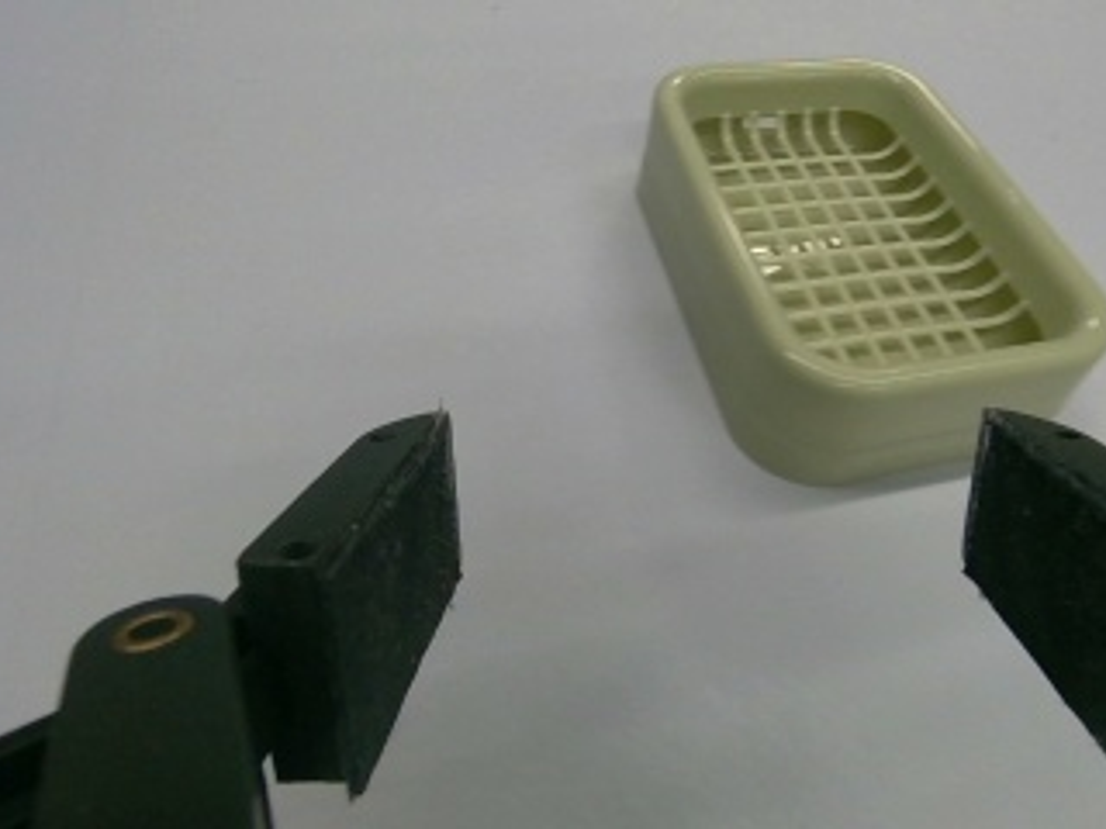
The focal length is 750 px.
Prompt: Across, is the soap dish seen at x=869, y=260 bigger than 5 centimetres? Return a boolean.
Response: True

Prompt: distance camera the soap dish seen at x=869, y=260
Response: That's 19.5 centimetres.

